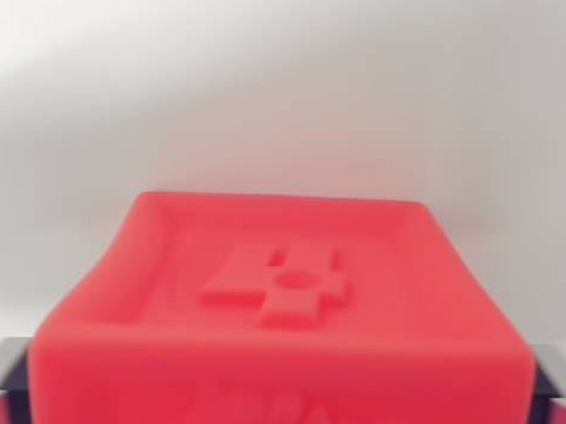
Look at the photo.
In the real scene, pixel <313, 185> and pixel <89, 301> are separated by 4.8 cm, point to point.
In the real scene, pixel <243, 43> and pixel <61, 349> are separated by 5.9 cm, point to point.
In the real scene, pixel <296, 6> and pixel <93, 75> are separated by 3.7 cm, point to point.
Seen from the camera, pixel <446, 122> lies at a depth of 10.7 cm.
